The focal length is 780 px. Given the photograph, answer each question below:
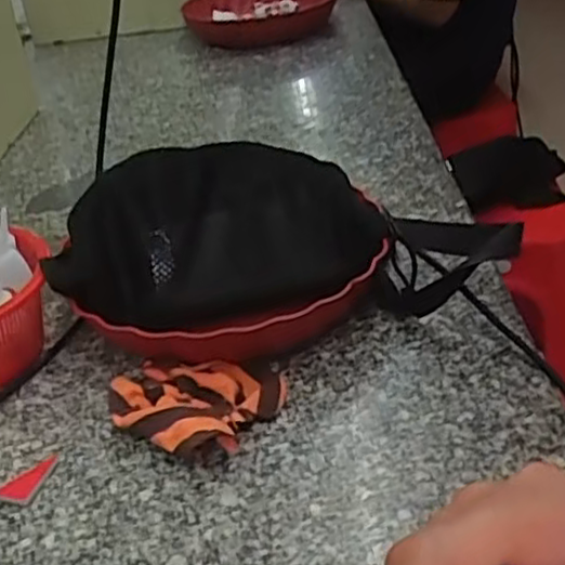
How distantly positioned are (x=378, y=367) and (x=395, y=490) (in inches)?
4.34

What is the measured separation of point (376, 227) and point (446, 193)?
6.53 inches

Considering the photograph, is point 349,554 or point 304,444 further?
point 304,444

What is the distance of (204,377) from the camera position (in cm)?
51.0

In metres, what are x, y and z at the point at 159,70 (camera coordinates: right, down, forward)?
(-0.180, -0.309, 1.143)

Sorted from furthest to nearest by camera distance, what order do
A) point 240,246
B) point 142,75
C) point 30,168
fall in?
point 142,75 → point 30,168 → point 240,246

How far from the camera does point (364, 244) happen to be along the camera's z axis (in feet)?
1.932

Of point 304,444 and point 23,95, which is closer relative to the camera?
point 304,444

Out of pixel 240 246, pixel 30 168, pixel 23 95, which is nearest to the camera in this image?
pixel 240 246

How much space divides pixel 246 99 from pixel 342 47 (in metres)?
0.224

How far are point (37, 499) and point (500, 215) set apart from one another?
2.855ft

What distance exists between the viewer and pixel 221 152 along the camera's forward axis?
0.594 metres

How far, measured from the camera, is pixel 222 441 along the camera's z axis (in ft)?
1.502

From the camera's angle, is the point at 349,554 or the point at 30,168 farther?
the point at 30,168

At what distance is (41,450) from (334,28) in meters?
0.913

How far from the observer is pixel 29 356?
0.558 metres

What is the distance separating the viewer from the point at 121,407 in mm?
494

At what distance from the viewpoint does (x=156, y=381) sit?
516 millimetres

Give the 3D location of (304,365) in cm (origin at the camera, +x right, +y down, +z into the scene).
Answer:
(1.5, 5.7, 53.5)

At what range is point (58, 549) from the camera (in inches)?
16.61

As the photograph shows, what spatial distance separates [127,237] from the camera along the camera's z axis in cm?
55.5

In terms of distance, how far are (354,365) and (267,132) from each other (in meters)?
0.442

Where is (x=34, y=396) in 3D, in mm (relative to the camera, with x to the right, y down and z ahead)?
(-172, 79, 536)
